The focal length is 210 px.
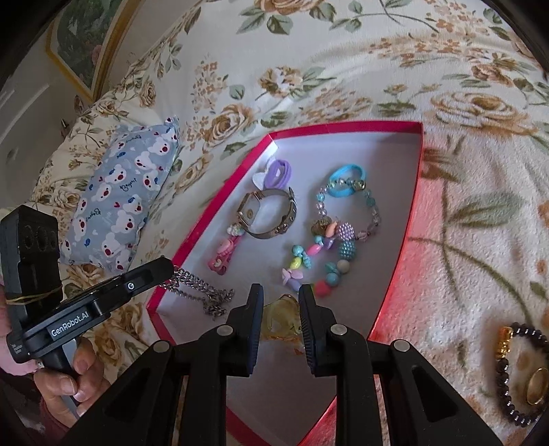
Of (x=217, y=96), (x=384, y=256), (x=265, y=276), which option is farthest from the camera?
(x=217, y=96)

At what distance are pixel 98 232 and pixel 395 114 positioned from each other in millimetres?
682

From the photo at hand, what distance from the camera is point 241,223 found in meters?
0.212

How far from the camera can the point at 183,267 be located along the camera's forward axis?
0.228m

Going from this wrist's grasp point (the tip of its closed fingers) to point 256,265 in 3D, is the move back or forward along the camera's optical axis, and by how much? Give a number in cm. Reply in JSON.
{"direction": "forward", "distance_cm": 5.8}

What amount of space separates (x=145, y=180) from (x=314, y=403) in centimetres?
65.9

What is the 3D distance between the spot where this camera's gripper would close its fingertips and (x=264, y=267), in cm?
5.4

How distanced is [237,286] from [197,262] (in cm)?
7.6

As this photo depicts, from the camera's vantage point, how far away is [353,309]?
0.123 meters

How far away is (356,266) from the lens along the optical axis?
0.139 meters

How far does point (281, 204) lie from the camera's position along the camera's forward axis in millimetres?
211

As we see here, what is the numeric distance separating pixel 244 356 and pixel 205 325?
0.123 meters

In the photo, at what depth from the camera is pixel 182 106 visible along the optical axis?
0.507 meters

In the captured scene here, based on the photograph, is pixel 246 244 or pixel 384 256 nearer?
pixel 384 256

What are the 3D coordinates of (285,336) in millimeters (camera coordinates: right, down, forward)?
(4, 59, 114)

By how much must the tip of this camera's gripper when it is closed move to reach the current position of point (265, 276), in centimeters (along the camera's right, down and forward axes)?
(-1.2, -0.2, 4.6)

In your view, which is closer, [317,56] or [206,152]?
[317,56]

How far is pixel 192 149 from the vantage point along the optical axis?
55.0 cm

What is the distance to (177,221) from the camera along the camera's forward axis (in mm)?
374

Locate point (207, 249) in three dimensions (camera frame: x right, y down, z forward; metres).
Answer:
(-0.082, 0.017, 0.233)

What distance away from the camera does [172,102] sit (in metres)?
0.516

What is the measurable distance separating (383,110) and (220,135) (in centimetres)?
40.2

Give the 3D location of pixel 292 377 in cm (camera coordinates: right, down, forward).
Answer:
(0.9, 9.2, 11.4)

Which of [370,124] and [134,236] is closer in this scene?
[370,124]

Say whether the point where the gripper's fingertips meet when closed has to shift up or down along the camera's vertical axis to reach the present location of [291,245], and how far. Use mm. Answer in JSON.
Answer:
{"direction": "up", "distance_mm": 28}

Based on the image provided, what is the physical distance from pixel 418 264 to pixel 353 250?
0.153ft

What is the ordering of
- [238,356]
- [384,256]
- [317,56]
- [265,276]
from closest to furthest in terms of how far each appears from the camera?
1. [238,356]
2. [384,256]
3. [265,276]
4. [317,56]
